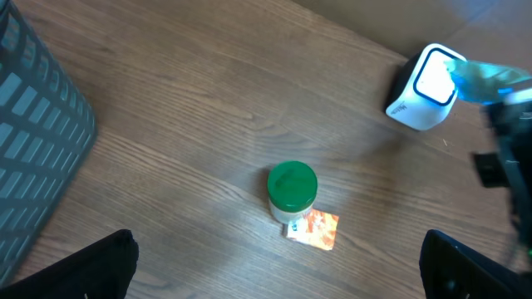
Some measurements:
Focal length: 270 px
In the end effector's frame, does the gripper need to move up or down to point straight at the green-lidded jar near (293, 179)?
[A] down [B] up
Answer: A
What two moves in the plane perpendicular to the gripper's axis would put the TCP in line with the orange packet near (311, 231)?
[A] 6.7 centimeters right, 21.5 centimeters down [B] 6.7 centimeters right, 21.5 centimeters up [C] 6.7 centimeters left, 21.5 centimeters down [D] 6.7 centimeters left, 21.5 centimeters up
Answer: A
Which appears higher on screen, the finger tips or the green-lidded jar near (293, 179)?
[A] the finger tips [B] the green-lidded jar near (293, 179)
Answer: B
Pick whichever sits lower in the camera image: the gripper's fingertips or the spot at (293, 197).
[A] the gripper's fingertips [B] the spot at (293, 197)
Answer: A
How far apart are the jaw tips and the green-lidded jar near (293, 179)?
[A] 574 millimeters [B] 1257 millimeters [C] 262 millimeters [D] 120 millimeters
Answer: C
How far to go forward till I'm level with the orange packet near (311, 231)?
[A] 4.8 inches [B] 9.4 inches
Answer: B
